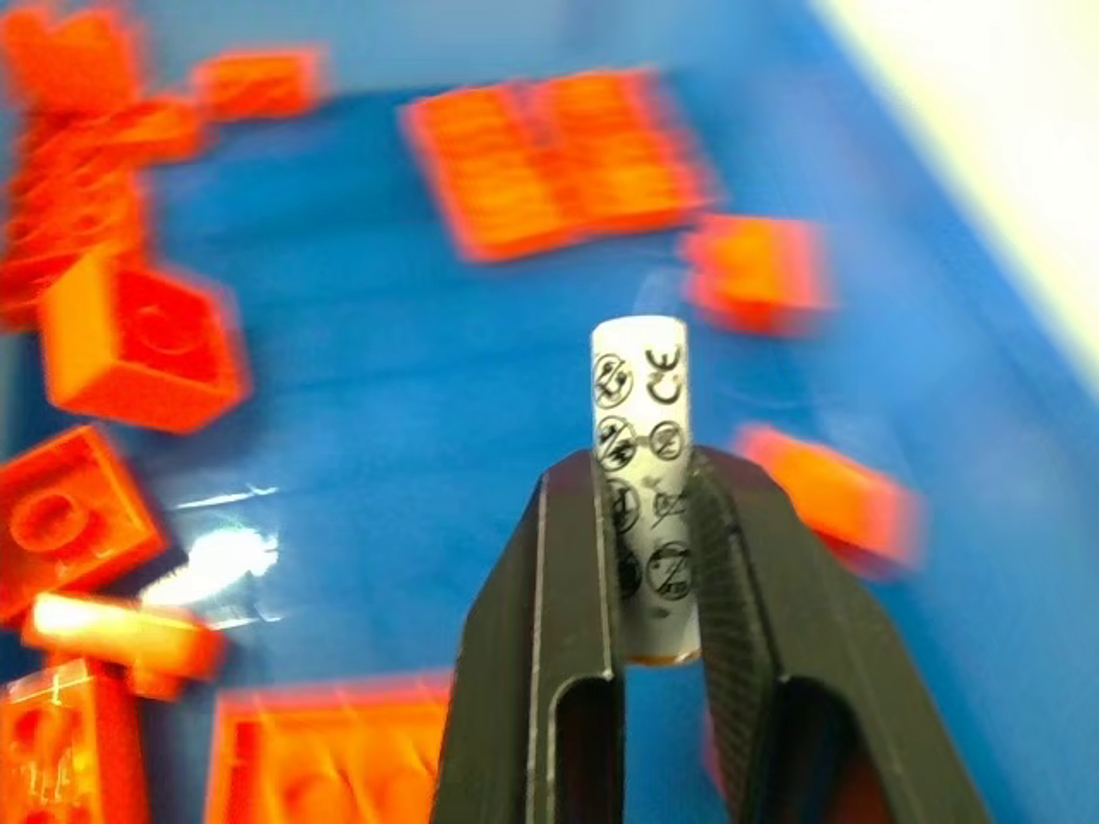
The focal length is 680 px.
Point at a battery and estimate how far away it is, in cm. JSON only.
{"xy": [641, 450], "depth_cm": 9.2}
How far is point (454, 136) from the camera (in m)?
0.215
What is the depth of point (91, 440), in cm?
15.0
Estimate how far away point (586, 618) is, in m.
0.063
